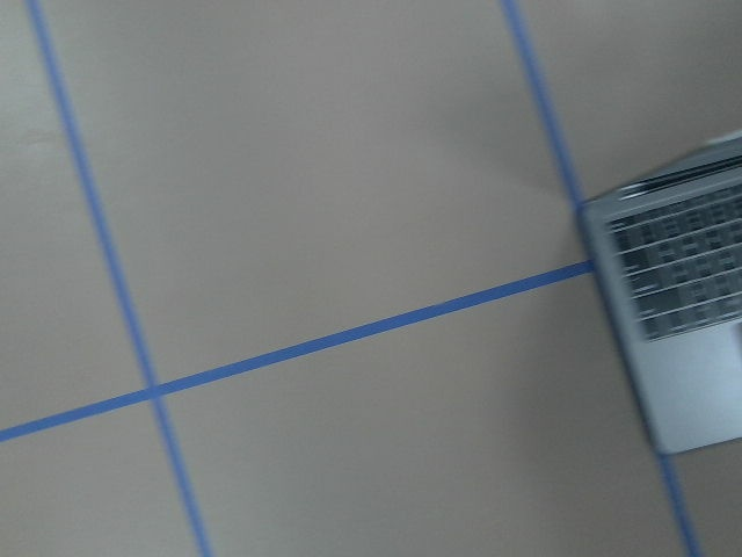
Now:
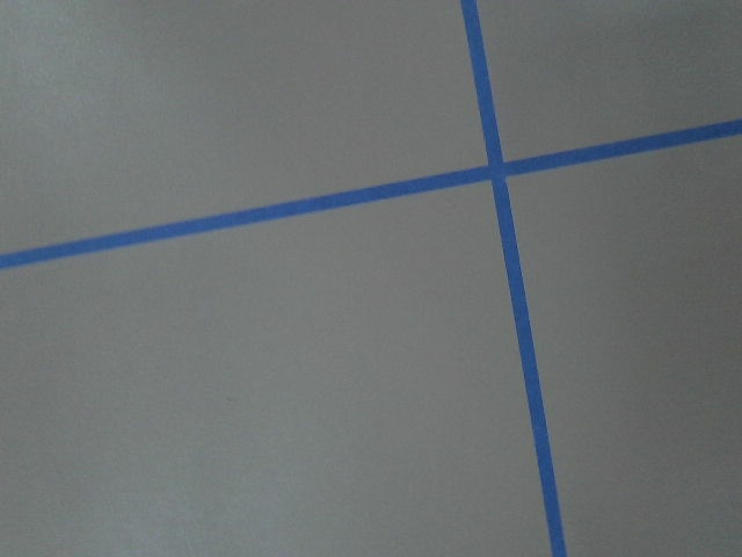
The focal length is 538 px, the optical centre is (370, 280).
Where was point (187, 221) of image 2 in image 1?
[27, 425]
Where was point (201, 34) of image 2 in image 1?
[21, 289]
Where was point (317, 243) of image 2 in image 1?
[121, 433]
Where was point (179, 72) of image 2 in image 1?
[9, 318]
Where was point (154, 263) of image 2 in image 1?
[9, 458]
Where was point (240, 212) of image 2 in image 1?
[63, 416]
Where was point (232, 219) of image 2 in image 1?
[58, 421]
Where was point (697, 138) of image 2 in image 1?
[397, 325]
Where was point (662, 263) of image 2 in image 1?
[384, 424]
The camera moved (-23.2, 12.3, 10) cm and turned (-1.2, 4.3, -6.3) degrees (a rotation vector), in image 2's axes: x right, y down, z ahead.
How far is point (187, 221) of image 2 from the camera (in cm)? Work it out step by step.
In image 1: (27, 425)
Lens distortion: small
With the camera's turn undone = (27, 425) rotated by (1.2, -4.3, 6.3) degrees = (-45, 378)
Disparity in x = -45 - 187 = -232 px
Pixels from centre = -45 - 370 = -415 px
Depth = (focal length * move right - pixels from centre * move ahead) / disparity = (538 * (-23.2) - (-415) * 10) / (-232) = (-12481.6 - (-4150)) / (-232) = -8331.6 / (-232) = 35.9 cm
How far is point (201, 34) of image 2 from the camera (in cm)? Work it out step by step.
In image 1: (21, 289)
Lens distortion: small
With the camera's turn undone = (21, 289) rotated by (1.2, -4.3, 6.3) degrees = (-38, 235)
Disparity in x = -38 - 201 = -239 px
Pixels from centre = -38 - 370 = -408 px
Depth = (focal length * move right - pixels from centre * move ahead) / disparity = (538 * (-23.2) - (-408) * 10) / (-239) = (-12481.6 - (-4080)) / (-239) = -8401.6 / (-239) = 35.2 cm
